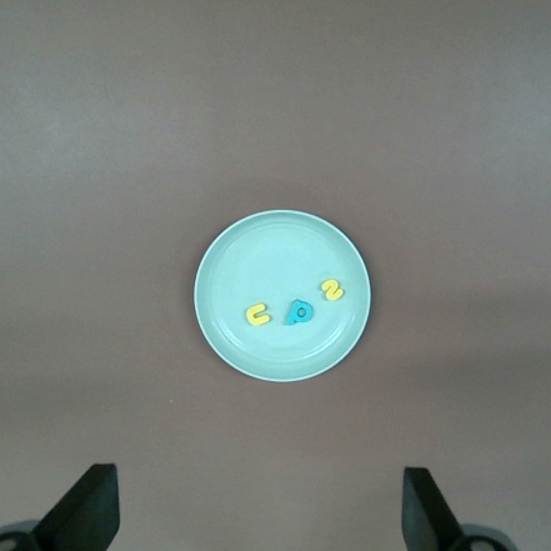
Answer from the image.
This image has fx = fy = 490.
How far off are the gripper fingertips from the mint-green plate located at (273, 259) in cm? 41
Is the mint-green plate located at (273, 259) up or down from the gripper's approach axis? up
